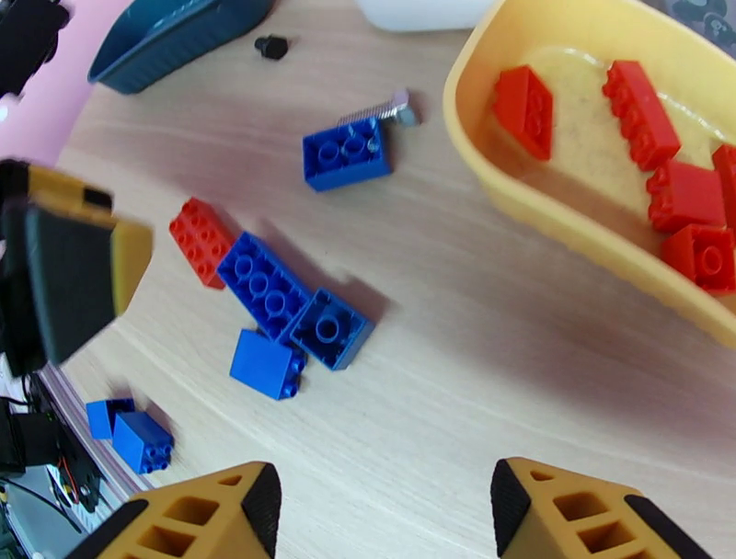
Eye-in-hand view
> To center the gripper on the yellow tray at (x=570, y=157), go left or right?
Right.
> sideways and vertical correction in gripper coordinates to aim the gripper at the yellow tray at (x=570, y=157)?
Shift 4.2 in to the right and 2.5 in up.
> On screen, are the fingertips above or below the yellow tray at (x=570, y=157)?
The fingertips appear below the yellow tray at (x=570, y=157) in the 2D image.
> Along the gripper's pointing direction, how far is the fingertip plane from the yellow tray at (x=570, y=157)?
5.8 in ahead.
